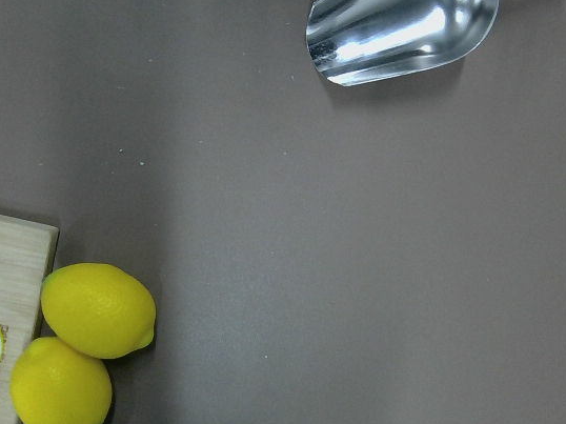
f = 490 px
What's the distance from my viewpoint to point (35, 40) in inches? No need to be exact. 15
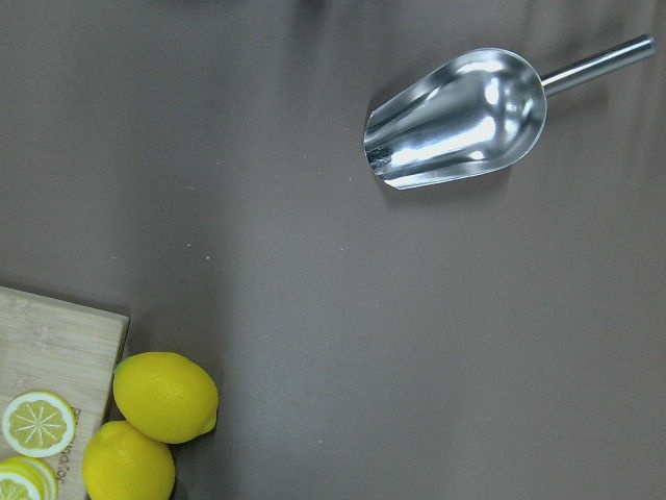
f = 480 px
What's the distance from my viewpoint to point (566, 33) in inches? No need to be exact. 17
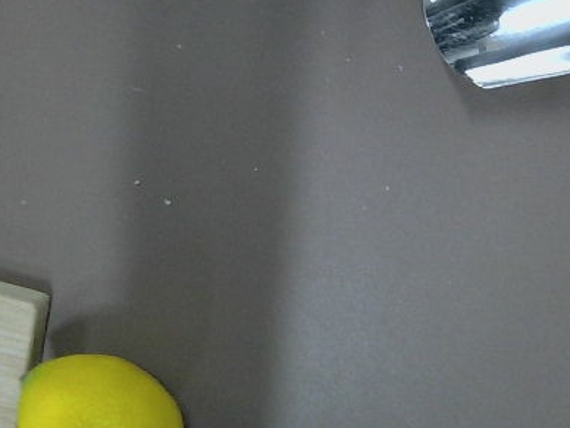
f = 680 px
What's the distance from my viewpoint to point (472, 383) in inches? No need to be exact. 15
